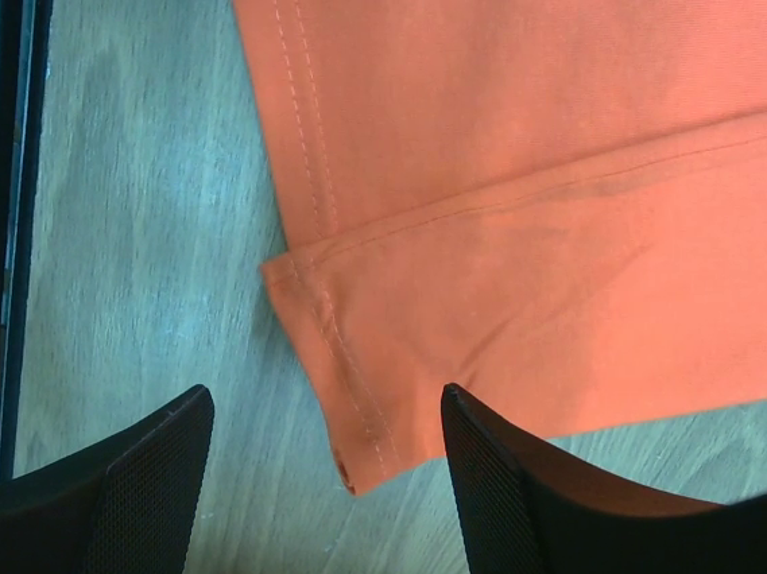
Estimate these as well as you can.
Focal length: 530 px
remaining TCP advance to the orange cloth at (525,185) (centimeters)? 5.4
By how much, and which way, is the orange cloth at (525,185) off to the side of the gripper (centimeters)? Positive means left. -6.1
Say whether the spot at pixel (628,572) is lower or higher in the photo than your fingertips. lower
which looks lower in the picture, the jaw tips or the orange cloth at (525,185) the jaw tips
